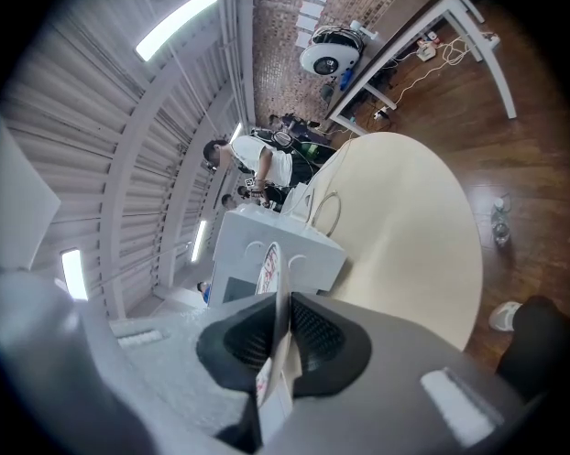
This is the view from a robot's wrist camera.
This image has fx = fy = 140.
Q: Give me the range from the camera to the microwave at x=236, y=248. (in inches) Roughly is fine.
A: roughly 9 inches
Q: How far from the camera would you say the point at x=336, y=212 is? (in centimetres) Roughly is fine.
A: roughly 38 centimetres
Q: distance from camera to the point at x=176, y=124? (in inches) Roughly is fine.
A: roughly 66 inches
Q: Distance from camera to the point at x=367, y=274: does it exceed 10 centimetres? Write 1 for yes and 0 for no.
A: 1
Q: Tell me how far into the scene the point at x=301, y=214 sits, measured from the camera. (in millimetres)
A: roughly 577 millimetres
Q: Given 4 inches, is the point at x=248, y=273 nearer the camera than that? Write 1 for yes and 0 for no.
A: 0
